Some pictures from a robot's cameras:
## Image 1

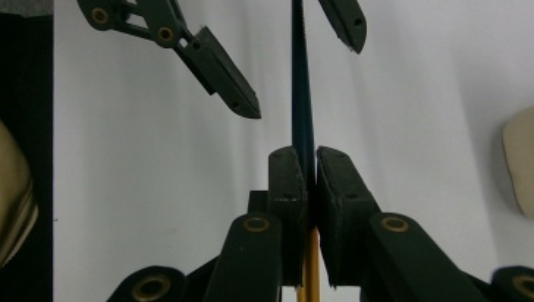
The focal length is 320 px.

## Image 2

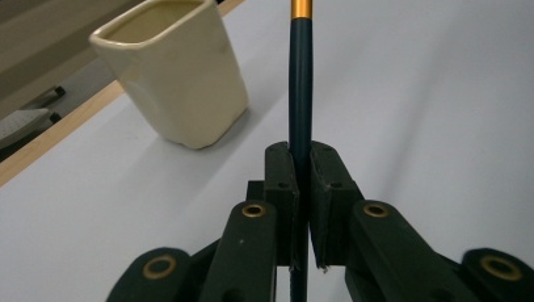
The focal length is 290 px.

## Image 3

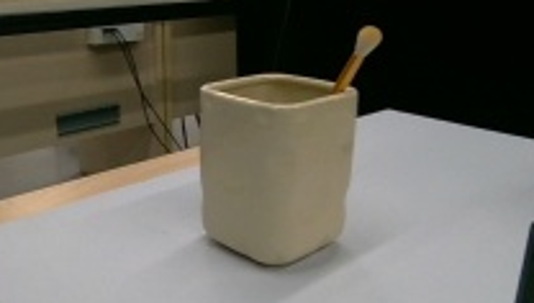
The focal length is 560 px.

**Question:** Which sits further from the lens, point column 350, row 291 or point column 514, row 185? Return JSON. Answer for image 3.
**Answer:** {"estimate": "point column 514, row 185"}

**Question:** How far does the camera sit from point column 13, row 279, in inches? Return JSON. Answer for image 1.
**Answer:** {"estimate_in": 11.3}

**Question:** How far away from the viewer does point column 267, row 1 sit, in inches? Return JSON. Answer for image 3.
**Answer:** {"estimate_in": 62.0}

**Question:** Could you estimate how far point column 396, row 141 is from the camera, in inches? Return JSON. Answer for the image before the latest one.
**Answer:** {"estimate_in": 8.6}

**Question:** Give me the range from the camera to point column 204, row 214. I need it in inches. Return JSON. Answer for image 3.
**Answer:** {"estimate_in": 14.9}

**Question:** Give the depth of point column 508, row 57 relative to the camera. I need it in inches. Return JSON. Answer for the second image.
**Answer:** {"estimate_in": 9.8}

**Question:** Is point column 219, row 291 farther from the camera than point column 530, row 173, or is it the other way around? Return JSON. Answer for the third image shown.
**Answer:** {"estimate": "point column 530, row 173"}

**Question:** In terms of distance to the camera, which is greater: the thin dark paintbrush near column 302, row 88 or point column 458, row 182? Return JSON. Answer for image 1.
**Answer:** {"estimate": "point column 458, row 182"}

